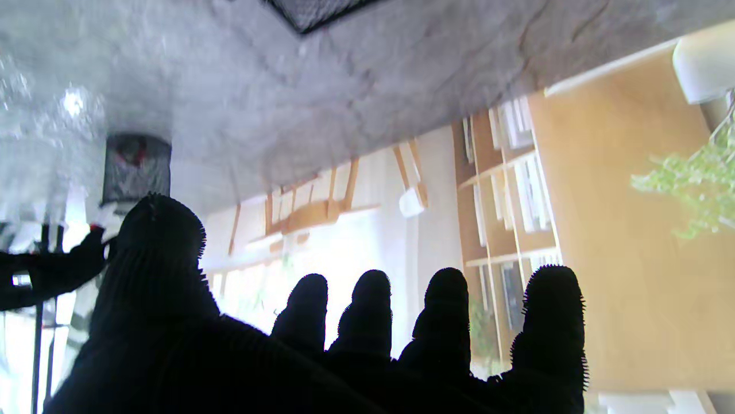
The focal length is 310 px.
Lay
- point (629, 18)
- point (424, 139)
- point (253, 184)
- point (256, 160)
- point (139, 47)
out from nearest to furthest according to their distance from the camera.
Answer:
point (139, 47)
point (629, 18)
point (424, 139)
point (256, 160)
point (253, 184)

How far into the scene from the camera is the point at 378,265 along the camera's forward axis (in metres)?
0.490

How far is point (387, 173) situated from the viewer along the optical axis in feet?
1.785

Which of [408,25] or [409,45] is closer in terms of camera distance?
[408,25]

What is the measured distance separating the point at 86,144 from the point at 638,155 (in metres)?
0.707

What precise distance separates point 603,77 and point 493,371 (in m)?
0.378

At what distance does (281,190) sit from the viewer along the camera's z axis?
2.409ft

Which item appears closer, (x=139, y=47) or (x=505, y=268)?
(x=139, y=47)

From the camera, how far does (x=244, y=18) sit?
264 mm

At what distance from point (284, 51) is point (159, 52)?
0.378 ft

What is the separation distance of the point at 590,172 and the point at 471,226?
0.147 m

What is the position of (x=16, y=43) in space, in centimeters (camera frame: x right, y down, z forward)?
(-29.5, -14.4, 26.2)

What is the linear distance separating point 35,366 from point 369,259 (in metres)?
1.213

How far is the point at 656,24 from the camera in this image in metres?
0.317

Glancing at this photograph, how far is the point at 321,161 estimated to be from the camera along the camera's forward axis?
1.940 feet

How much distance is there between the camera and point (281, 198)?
0.732m

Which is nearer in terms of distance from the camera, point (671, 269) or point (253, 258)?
point (671, 269)

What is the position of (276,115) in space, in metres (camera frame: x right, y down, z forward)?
(-0.111, -0.128, 0.420)

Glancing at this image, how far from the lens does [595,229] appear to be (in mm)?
341

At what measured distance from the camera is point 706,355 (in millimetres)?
278

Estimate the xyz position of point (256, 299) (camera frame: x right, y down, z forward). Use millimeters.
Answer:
(-220, 188, 673)

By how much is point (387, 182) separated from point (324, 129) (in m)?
0.142

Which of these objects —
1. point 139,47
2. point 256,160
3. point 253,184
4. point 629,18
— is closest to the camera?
point 139,47
